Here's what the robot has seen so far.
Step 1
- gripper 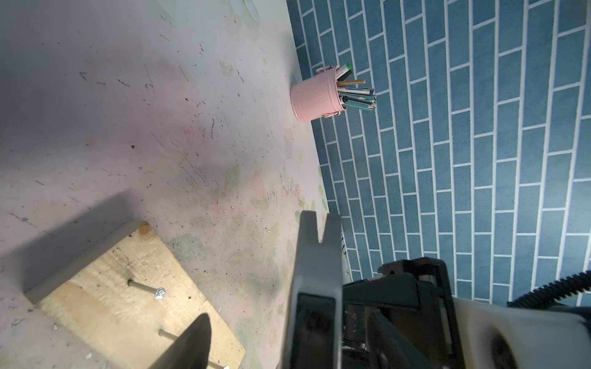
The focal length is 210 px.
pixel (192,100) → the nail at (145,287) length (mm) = 215
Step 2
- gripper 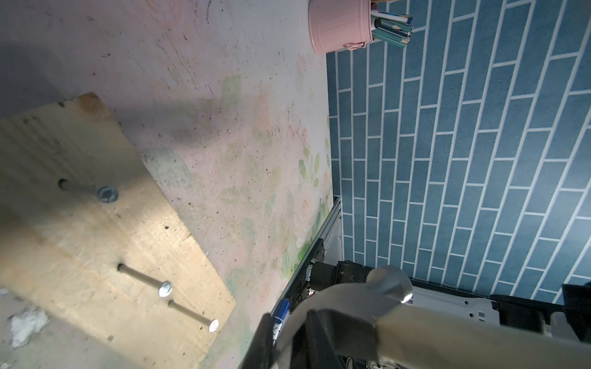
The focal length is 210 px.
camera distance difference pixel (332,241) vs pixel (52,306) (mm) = 571
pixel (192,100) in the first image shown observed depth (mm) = 273
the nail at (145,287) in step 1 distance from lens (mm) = 170
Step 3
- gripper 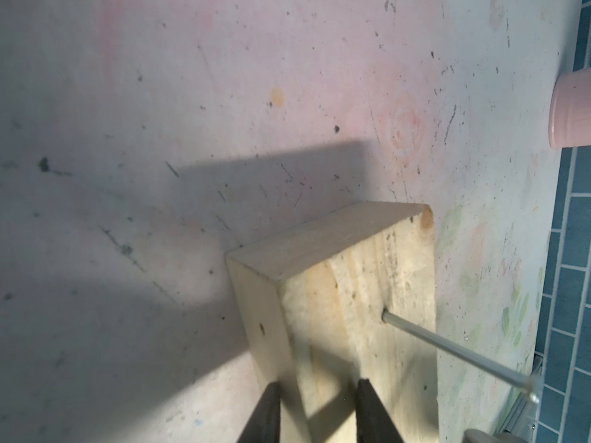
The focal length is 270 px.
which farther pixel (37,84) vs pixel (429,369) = pixel (429,369)
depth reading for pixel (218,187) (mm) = 96
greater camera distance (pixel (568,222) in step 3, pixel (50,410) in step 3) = pixel (568,222) in step 3
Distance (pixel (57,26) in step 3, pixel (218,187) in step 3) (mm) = 51
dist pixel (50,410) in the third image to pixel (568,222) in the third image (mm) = 689
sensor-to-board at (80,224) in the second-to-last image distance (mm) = 108
